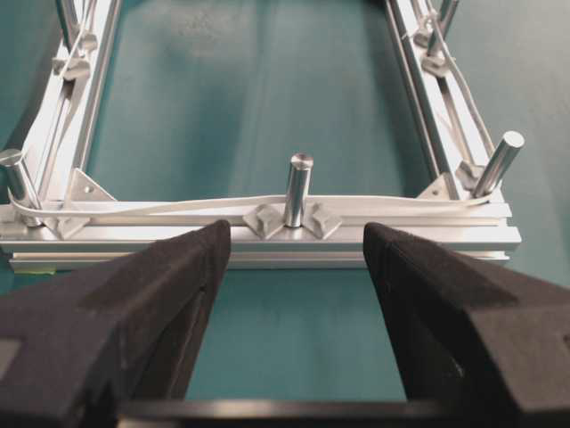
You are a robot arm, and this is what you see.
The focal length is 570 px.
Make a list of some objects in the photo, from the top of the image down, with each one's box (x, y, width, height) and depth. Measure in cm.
1. aluminum frame: [0, 0, 521, 272]; 37.1 cm
2. metal cylindrical peg: [473, 131, 52, 67]; 32.0 cm
3. metal cylindrical peg: [0, 149, 42, 77]; 29.8 cm
4. metal cylindrical peg: [284, 153, 30, 74]; 29.7 cm
5. white rubber belt: [11, 194, 481, 24]; 35.1 cm

